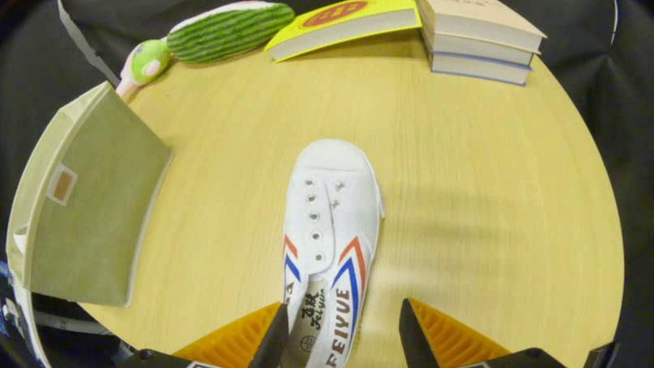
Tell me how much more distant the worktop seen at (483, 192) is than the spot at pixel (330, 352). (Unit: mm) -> around 81 mm
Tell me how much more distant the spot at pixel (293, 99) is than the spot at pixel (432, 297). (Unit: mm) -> around 170 mm
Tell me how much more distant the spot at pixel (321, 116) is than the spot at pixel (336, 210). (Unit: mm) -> around 127 mm
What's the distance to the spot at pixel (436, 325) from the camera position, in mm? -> around 101 mm
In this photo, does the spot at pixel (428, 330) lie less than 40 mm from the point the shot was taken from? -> no
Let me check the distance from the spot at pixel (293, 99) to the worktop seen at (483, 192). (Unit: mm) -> around 285 mm
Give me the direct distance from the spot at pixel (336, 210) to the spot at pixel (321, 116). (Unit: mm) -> around 178 mm
